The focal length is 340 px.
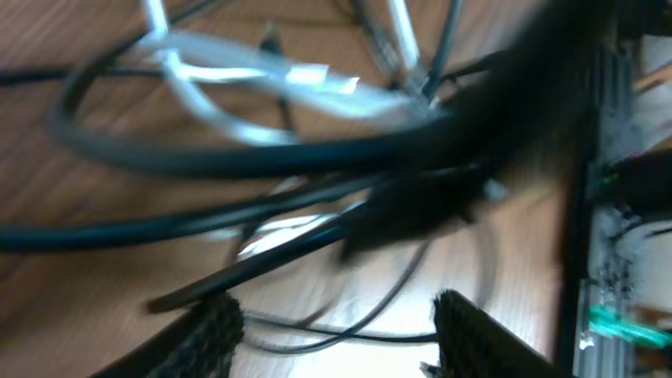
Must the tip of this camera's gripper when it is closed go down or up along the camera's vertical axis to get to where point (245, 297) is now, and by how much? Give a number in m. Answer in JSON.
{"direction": "down", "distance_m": 0.039}

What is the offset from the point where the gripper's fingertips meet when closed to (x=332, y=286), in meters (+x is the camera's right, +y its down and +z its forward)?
(-0.004, 0.037, 0.156)

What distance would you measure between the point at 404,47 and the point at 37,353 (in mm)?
356

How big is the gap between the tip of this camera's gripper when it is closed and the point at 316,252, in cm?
15.9

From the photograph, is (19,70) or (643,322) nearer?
(19,70)

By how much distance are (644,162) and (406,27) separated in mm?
263

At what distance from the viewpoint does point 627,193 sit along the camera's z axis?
0.321 meters

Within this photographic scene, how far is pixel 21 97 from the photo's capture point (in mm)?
214

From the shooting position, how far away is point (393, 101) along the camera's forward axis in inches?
12.25

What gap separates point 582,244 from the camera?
32.3cm

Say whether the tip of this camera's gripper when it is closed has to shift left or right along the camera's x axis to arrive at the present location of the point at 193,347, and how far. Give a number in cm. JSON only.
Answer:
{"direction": "left", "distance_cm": 2.8}

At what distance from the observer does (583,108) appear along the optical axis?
0.393 meters

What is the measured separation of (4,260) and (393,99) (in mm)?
295

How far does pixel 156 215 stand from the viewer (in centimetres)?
22.3

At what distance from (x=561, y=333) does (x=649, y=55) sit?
6.463 feet

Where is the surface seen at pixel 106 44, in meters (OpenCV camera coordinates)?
(-0.165, -0.103, 0.239)

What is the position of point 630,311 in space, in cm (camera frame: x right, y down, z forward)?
(26.4, 11.0, 30.6)

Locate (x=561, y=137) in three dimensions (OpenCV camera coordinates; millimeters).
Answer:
(247, -59, 377)

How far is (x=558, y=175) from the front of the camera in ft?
1.179

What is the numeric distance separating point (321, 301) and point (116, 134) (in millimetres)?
182

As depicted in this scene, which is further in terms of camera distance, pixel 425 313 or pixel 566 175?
pixel 566 175

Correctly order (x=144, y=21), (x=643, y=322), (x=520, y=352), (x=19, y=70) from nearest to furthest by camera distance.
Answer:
(x=520, y=352) < (x=19, y=70) < (x=144, y=21) < (x=643, y=322)

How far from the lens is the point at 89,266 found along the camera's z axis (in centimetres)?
20.5

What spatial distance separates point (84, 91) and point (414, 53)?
10.87 inches

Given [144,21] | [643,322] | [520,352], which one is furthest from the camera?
[643,322]

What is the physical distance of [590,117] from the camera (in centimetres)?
37.9
